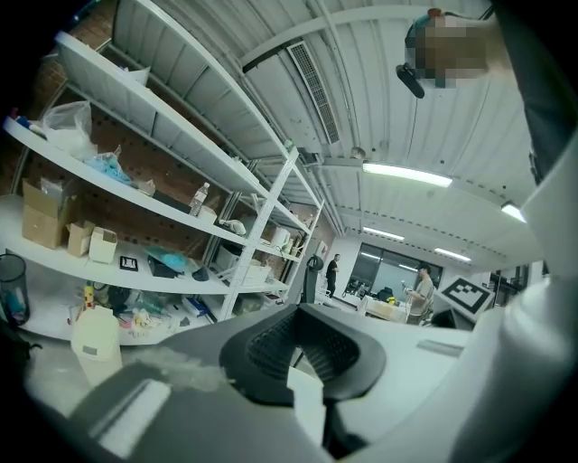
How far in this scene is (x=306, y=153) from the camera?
1.967 metres

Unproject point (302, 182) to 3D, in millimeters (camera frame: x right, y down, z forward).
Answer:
(102, -567, 1415)

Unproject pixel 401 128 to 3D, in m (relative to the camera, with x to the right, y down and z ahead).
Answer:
(1.308, -1.285, 1.141)

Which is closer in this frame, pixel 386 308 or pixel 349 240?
pixel 386 308

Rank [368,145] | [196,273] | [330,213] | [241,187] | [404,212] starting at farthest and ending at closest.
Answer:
[330,213], [404,212], [368,145], [241,187], [196,273]

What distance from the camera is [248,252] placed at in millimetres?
1044

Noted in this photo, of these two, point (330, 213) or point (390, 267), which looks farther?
point (390, 267)

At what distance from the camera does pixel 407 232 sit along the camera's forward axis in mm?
3496

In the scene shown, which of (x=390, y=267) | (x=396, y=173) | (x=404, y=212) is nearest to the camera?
(x=396, y=173)

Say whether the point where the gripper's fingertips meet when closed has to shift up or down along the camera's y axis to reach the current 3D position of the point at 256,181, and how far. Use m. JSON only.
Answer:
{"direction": "up", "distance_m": 0.446}

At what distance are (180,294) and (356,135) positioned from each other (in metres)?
2.799

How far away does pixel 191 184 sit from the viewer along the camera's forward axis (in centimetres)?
103.5

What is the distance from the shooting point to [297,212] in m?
2.654

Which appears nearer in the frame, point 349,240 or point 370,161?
point 370,161

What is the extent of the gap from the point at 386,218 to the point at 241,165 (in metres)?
3.733

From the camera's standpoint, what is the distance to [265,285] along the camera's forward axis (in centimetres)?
141.6

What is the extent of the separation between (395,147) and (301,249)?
2071mm

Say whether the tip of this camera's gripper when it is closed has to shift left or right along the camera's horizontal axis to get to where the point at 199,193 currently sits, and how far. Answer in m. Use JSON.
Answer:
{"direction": "left", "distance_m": 0.571}

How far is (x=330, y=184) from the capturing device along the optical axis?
297.6 cm

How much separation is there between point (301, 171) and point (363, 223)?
2.969 m

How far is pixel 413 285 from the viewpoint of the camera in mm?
3879

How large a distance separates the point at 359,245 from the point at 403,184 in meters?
3.435

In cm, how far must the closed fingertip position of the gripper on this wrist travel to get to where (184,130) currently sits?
83.7

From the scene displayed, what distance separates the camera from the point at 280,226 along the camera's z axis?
7.278 ft

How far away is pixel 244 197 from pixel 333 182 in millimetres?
2185

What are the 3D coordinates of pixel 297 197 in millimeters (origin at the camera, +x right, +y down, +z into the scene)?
(59, -535, 1924)

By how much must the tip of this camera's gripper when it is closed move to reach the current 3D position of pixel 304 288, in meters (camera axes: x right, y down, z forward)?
(0.095, 0.444, 1.089)
